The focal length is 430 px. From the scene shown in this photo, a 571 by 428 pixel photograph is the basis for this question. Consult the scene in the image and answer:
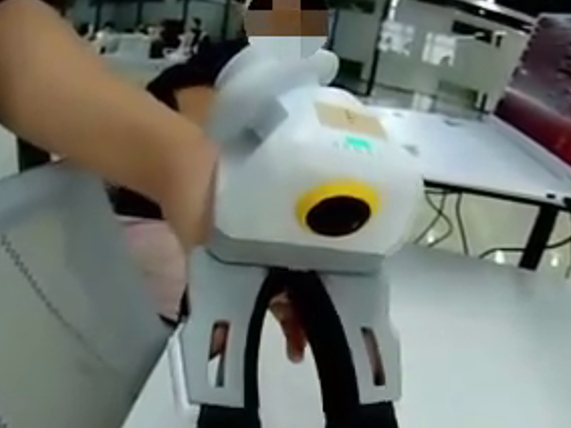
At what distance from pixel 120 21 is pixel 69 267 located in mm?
5864

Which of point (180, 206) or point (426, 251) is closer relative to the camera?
point (180, 206)

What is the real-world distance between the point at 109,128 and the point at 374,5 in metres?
5.652

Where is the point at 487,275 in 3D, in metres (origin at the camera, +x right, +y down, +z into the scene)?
(0.271, 0.074, 0.525)

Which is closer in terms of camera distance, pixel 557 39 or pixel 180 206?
pixel 180 206

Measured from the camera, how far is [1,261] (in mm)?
225

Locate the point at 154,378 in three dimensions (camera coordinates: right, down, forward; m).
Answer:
(-0.104, 0.124, 0.303)

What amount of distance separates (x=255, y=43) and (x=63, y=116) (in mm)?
142

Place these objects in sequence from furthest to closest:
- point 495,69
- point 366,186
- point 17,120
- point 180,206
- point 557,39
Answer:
point 495,69 > point 557,39 > point 17,120 > point 180,206 > point 366,186

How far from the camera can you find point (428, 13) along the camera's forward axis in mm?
4914

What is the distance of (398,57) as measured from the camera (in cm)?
518.9

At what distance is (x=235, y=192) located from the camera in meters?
0.147

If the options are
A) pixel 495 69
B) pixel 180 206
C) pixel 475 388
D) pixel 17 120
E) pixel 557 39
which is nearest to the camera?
pixel 180 206

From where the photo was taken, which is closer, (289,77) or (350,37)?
(289,77)

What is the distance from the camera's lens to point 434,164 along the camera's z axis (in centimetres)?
44.2

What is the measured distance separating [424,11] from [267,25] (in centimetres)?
571.9

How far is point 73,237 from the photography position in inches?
11.14

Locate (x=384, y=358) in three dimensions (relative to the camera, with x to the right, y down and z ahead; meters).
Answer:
(0.042, 0.060, 0.169)

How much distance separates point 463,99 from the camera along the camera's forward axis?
5.147 m

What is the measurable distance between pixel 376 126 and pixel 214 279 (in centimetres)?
8.5

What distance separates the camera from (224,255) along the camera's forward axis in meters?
0.166

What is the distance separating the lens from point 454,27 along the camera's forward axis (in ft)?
16.040

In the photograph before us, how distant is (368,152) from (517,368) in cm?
33.9
